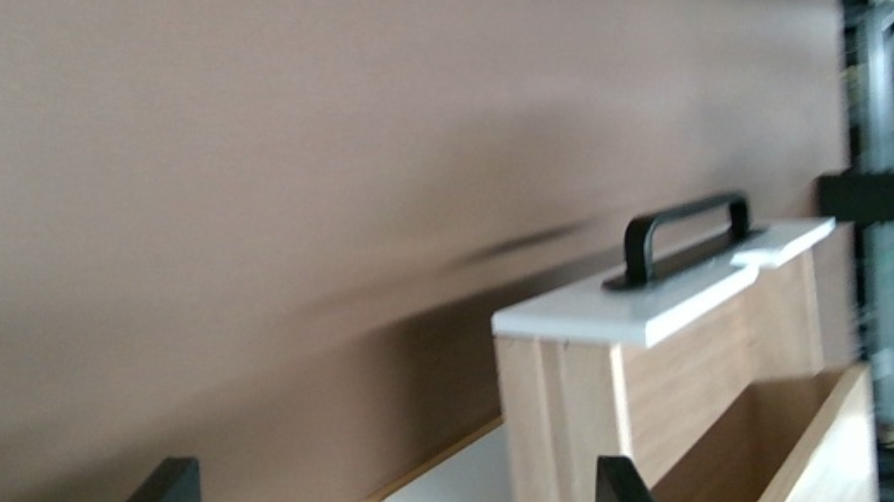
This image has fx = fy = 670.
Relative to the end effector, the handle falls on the right.
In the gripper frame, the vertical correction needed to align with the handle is 40 mm up.
